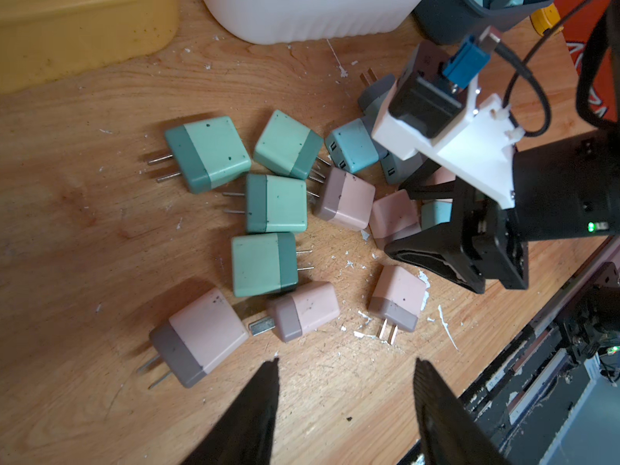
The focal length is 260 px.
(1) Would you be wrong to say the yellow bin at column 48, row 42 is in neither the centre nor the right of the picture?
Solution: no
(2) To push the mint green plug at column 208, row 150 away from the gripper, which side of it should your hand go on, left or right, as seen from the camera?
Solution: right
